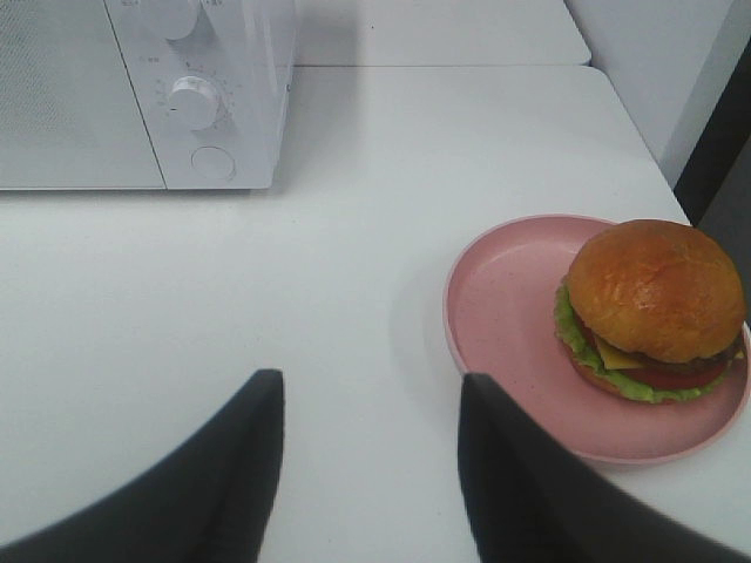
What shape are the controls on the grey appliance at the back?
Round knobs

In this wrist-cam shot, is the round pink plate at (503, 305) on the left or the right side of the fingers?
Right.

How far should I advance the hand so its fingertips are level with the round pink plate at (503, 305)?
Approx. 28.9 cm.

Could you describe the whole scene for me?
A burger with lettuce, cheese and tomato in a shiny bun sits toward the right side of a pink plate on a white surface. Behind it, at the upper left, is part of a light grey appliance with round knobs. Two dark gripper fingers reach in from the bottom of the view, with nothing held between them.

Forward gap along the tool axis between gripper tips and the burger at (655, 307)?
Approx. 19.8 cm.

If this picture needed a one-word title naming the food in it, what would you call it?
Burger

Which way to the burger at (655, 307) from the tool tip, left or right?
Right.

